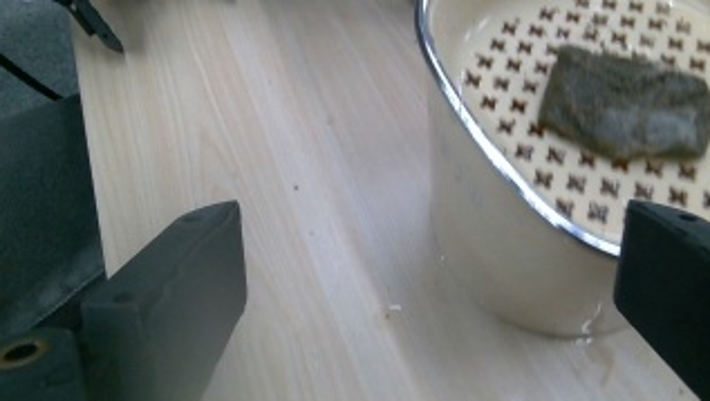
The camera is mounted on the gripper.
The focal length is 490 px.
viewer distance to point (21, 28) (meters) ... 1.395
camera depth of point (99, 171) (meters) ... 0.315
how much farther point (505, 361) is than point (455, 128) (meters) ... 0.079
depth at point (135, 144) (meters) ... 0.323
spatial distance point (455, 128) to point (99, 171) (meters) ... 0.249
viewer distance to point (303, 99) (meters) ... 0.328
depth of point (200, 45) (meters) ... 0.363
